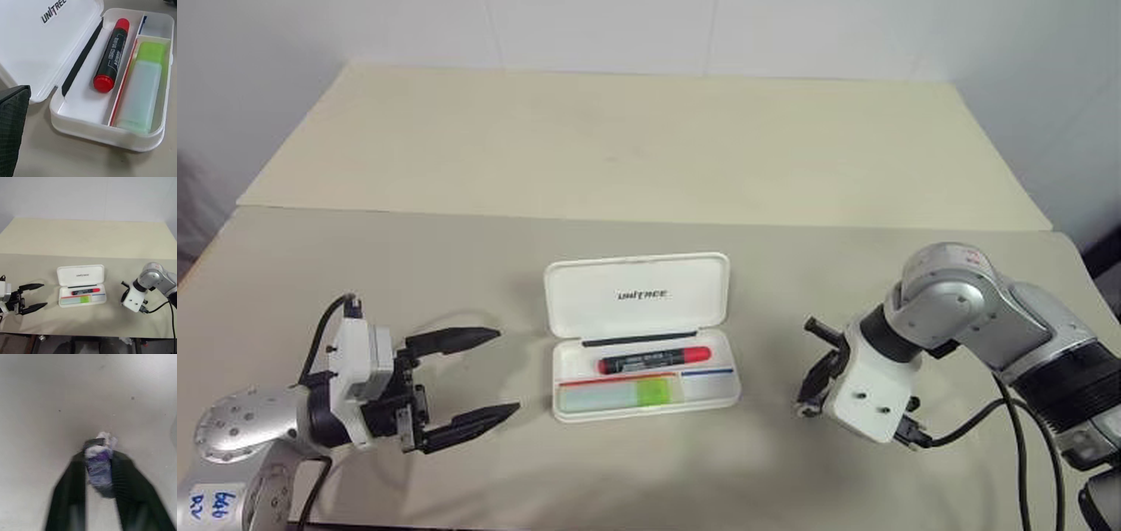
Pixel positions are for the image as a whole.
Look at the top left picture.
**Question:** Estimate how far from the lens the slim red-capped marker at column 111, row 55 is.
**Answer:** 233 mm

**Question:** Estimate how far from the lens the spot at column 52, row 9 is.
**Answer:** 233 mm

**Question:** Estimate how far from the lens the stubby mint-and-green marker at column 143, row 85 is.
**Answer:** 209 mm

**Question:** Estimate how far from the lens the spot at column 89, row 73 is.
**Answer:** 240 mm

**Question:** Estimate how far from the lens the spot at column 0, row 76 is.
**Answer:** 167 mm

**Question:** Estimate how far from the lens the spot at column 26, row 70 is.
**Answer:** 186 mm

